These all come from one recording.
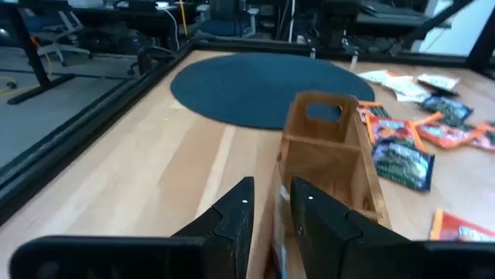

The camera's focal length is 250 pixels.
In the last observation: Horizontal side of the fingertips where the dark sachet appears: right
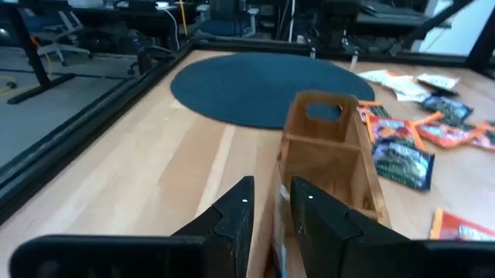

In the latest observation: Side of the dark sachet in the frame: right.
